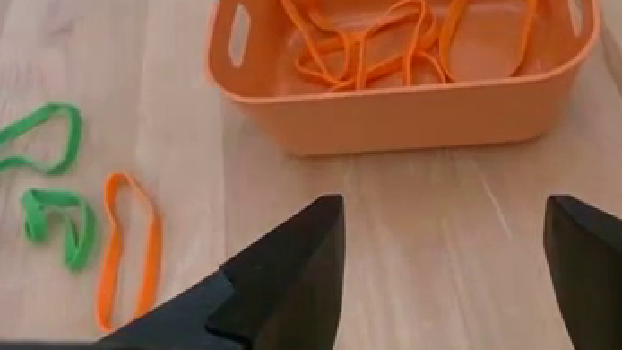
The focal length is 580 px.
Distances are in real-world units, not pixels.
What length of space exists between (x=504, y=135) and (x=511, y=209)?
0.101ft

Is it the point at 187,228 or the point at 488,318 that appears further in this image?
the point at 187,228

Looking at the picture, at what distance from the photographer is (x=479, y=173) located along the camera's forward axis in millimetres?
246

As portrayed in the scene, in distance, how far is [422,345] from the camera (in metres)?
0.22

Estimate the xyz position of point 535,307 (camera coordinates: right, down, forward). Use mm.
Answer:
(85, 50, 214)

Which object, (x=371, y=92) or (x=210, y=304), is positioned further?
(x=371, y=92)

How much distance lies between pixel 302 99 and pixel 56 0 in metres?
0.24

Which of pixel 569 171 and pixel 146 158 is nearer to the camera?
pixel 569 171

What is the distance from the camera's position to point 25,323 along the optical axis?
274 mm

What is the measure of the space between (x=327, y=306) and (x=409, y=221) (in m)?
0.16

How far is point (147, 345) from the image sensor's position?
0.201 feet

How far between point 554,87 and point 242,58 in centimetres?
13.7

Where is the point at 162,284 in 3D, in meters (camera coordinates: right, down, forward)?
(-0.062, 0.046, 0.265)

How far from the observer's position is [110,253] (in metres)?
0.28

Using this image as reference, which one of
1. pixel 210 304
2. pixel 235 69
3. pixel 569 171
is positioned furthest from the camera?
pixel 235 69

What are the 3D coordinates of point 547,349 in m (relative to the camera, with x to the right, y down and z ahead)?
(0.086, 0.063, 0.206)

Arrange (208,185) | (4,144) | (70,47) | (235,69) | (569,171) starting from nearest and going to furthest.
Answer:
(569,171)
(235,69)
(208,185)
(4,144)
(70,47)

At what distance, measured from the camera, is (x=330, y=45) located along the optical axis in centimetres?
29.4

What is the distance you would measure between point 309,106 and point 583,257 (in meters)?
0.15

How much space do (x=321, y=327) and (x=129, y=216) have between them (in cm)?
21.6

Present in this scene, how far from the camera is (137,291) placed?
0.27 meters

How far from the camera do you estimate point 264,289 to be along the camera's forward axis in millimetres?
72

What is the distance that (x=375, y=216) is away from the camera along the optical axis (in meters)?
0.25
